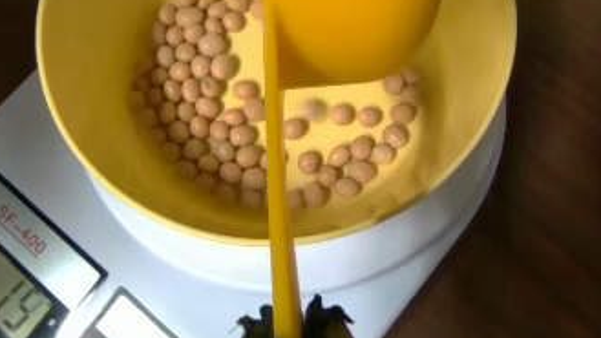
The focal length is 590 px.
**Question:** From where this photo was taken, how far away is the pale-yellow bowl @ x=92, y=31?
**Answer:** Close to 0.161 m.

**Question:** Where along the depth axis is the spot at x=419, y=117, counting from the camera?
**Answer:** I'd say 0.180 m.

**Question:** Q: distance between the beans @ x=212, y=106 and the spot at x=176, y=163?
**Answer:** About 0.021 m.

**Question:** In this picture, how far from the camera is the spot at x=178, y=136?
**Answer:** Estimated at 0.177 m.

